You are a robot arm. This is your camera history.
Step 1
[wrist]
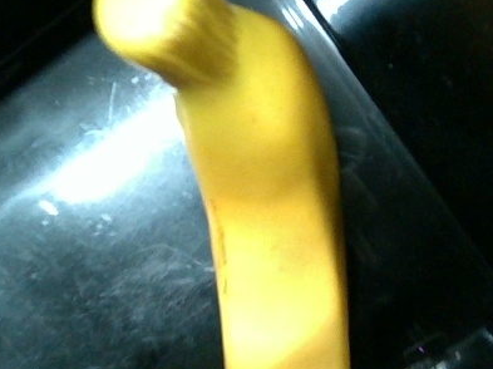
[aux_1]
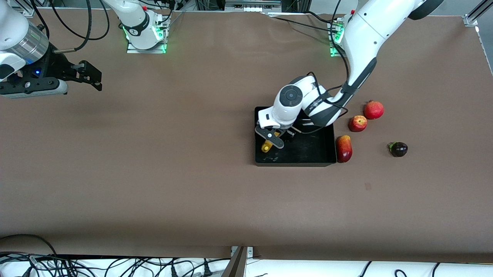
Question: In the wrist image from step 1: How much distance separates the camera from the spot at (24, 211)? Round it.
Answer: Measured from the camera, the spot at (24, 211) is 7 in away.

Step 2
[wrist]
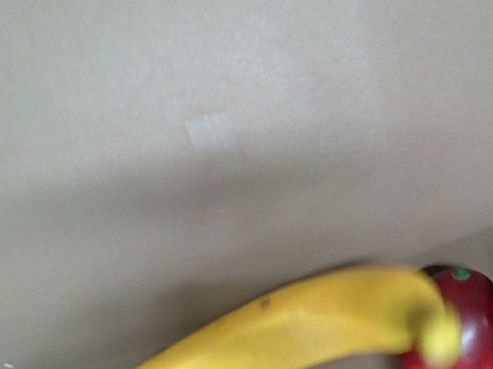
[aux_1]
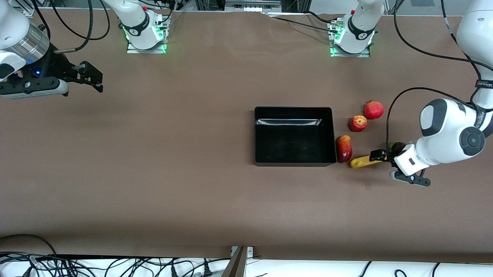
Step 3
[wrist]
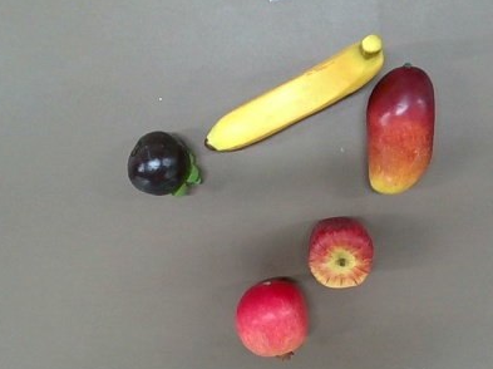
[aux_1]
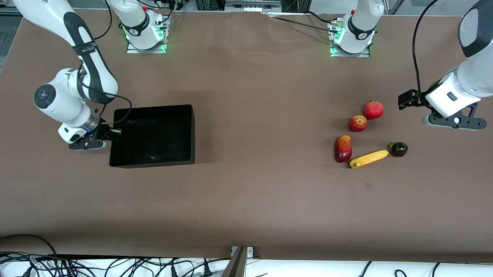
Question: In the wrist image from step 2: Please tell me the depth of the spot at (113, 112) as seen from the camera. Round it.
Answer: The estimated depth of the spot at (113, 112) from the camera is 10 in.

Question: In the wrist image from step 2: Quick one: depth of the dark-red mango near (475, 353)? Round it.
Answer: The camera's distance to the dark-red mango near (475, 353) comes out to 9 in.

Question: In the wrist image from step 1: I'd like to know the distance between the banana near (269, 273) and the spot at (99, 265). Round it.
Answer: The actual distance between the banana near (269, 273) and the spot at (99, 265) is close to 3 in.

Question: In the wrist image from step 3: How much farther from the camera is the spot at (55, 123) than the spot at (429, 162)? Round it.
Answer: The distance from the camera to the spot at (55, 123) exceeds that to the spot at (429, 162) by 3 in.

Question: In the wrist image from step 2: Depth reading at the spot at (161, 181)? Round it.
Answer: The estimated depth of the spot at (161, 181) from the camera is 10 in.

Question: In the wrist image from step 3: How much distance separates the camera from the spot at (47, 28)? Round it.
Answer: The estimated depth of the spot at (47, 28) from the camera is 20 in.

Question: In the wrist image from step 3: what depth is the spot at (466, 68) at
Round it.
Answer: The z-distance from the camera to the spot at (466, 68) is 18 in.

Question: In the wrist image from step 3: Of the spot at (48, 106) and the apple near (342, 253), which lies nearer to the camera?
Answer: For the spot at (48, 106) versus the apple near (342, 253), closer to the camera is the apple near (342, 253).

